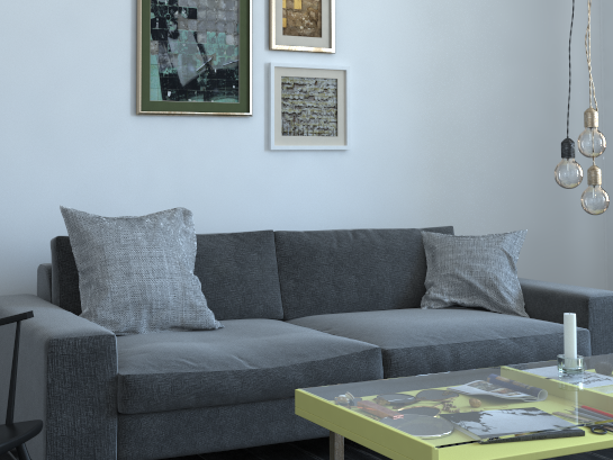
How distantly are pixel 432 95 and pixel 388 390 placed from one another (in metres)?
6.38

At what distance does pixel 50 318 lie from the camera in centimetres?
327

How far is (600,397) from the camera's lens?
9.57 metres

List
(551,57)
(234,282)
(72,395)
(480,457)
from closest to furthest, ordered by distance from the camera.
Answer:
(480,457) → (72,395) → (234,282) → (551,57)

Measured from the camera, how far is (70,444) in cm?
301

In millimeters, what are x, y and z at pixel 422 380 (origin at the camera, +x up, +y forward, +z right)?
(-1579, 10889, 1221)

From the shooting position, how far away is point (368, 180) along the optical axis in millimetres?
4852

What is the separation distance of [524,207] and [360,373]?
220 cm

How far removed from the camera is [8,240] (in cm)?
402

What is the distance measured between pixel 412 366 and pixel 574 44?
266 cm

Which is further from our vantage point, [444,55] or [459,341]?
[444,55]

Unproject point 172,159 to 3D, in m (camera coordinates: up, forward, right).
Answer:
(0.31, 4.35, -0.59)

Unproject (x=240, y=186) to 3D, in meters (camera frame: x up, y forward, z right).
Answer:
(0.20, 4.52, -0.30)

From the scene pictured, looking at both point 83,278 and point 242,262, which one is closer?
point 83,278

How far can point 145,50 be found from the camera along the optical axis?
13.9ft

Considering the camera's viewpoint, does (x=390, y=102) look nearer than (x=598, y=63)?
Yes

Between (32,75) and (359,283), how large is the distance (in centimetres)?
164

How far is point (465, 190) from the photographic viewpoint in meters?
5.14

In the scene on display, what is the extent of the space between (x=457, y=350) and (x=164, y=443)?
3.69 feet

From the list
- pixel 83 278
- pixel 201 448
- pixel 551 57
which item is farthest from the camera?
pixel 551 57

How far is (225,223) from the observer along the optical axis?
449cm

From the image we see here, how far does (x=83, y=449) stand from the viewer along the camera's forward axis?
3.04m

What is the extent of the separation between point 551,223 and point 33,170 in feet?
9.25
